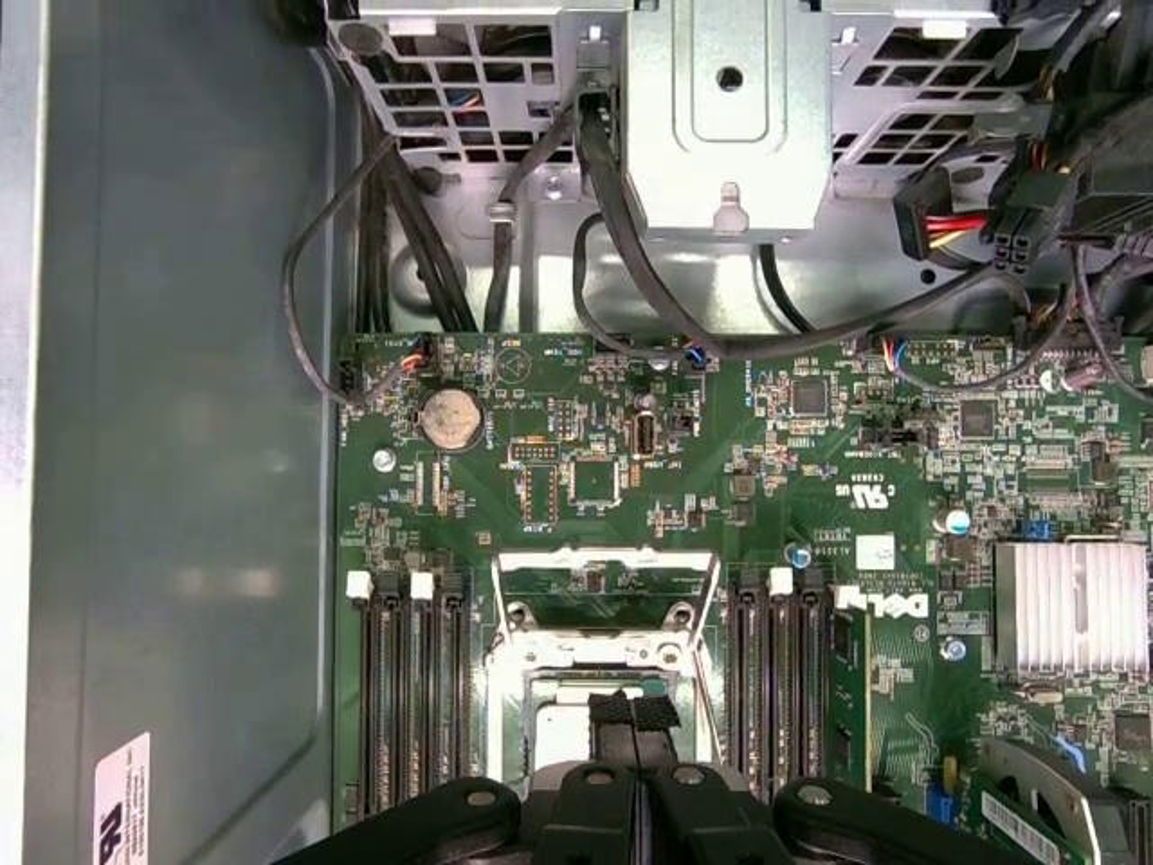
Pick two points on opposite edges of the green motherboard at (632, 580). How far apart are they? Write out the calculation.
Actual span ≈ 22.3 cm
Edge pixels: (341, 580), (1025, 580)
Apparent span = 1025 - 341 = 684 px
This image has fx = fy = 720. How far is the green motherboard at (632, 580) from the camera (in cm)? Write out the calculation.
Depth = focal length · actual span / apparent span = 720 · 22.3 / 684 = 23.5 cm
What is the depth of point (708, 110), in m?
0.166
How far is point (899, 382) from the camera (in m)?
0.245
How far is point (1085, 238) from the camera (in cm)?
21.4
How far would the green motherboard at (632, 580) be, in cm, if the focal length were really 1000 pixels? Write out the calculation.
Depth = focal length · actual span / apparent span = 1000 · 22.3 / 684 = 32.6 cm
